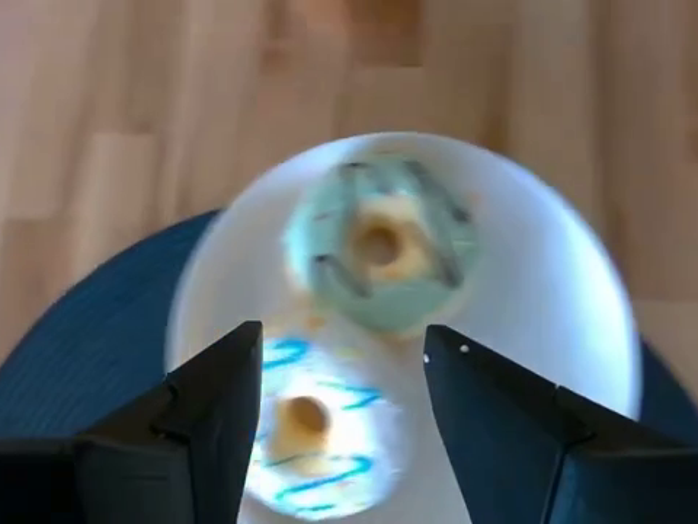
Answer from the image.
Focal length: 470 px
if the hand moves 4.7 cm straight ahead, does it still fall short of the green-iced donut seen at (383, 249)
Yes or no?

Yes

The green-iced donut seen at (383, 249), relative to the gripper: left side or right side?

right

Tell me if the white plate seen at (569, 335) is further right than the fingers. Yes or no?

Yes

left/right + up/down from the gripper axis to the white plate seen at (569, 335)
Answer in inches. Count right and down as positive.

(4.3, 1.9)

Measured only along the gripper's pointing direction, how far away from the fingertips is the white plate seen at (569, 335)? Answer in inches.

3.8

